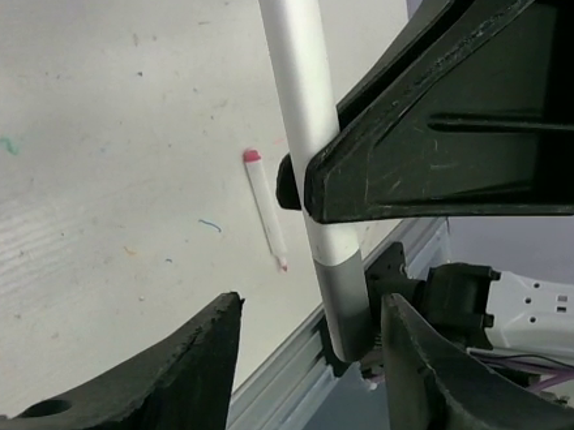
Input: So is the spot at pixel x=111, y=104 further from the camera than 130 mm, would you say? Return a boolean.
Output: true
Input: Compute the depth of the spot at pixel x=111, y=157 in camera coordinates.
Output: Around 314 mm.
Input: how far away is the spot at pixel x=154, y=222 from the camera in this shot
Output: The depth is 342 mm.
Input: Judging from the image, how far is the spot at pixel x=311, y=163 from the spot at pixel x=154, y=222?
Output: 244 mm
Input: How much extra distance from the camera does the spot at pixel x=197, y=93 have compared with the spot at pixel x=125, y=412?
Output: The spot at pixel x=197, y=93 sits 297 mm further back.
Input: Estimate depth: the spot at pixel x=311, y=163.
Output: 116 mm, roughly.
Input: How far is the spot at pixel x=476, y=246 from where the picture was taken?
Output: The camera is 801 mm from the spot at pixel x=476, y=246.
